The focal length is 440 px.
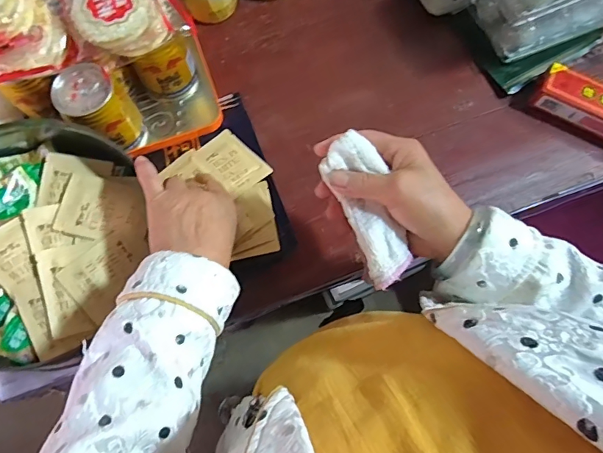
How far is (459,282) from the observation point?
330mm

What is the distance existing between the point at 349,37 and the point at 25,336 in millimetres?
469

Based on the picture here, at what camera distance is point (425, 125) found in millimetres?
491

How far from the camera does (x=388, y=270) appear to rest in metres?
0.320

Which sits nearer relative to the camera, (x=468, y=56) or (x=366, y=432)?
(x=366, y=432)

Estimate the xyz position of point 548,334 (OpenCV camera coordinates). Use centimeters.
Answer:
(11.9, 5.3, 21.2)

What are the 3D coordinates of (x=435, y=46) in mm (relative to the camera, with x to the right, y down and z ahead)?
(157, -210, 511)

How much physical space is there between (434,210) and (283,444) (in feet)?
0.613

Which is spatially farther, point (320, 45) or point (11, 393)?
point (320, 45)

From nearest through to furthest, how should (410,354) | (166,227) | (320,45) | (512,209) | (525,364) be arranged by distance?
(525,364) < (410,354) < (166,227) < (512,209) < (320,45)

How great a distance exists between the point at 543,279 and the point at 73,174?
419mm

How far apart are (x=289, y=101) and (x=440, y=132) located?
0.175 meters

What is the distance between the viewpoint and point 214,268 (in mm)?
331

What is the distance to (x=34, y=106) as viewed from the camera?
1.454 feet

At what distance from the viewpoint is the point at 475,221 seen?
314 mm

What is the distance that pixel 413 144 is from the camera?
33.4 cm

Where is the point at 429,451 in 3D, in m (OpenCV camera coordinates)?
(0.057, 0.100, 0.195)

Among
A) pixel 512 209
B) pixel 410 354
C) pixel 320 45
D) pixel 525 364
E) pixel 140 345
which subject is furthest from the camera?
pixel 320 45

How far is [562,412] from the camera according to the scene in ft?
0.575

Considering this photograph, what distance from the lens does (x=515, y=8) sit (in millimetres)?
413

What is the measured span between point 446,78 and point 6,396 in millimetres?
550

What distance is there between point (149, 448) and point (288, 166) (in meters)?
0.298

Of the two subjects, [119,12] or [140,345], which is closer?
[140,345]
